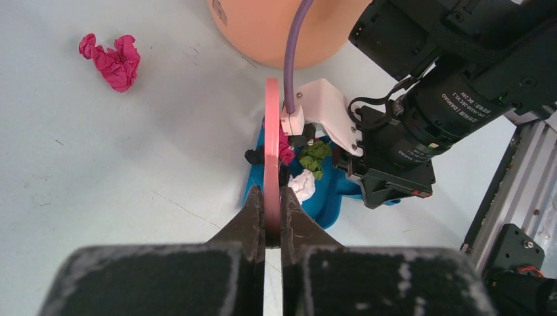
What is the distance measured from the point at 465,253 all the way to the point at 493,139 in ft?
0.64

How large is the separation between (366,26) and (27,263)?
0.36 metres

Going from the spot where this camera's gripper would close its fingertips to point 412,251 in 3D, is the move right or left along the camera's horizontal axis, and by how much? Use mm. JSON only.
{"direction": "right", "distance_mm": 18}

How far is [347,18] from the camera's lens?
0.953ft

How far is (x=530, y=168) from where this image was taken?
455 millimetres

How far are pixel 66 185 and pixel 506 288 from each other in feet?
1.75

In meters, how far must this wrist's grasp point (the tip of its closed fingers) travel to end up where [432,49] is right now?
0.14

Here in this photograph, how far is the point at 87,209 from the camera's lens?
0.29 metres

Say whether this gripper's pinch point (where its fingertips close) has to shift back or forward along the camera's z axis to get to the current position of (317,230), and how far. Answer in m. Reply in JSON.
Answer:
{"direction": "back", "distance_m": 0.062}

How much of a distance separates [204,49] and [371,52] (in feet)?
0.79

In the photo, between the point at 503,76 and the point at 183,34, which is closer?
the point at 503,76

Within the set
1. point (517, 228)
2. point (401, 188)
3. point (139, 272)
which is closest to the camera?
point (139, 272)

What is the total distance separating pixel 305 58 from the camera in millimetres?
365

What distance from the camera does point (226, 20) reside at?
329 millimetres

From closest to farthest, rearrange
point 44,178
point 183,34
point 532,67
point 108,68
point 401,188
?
point 532,67, point 401,188, point 44,178, point 108,68, point 183,34

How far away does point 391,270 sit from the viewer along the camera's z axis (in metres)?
0.03

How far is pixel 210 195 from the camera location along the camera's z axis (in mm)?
324

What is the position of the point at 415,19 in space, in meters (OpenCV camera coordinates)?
(0.086, -0.088, 0.177)

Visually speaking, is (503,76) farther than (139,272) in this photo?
Yes

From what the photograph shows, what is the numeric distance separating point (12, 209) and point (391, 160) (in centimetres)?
36.5

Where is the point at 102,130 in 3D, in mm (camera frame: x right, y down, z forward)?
(-198, -32, 312)

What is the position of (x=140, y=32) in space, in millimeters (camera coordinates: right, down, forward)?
(-174, -158, 350)

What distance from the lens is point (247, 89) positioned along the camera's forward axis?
14.50 inches

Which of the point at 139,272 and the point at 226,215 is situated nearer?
the point at 139,272

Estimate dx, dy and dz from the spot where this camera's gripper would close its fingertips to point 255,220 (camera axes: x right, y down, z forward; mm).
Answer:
(-7, 3, -55)

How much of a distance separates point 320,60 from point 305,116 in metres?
0.18

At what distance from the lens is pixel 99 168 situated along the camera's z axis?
0.992 ft
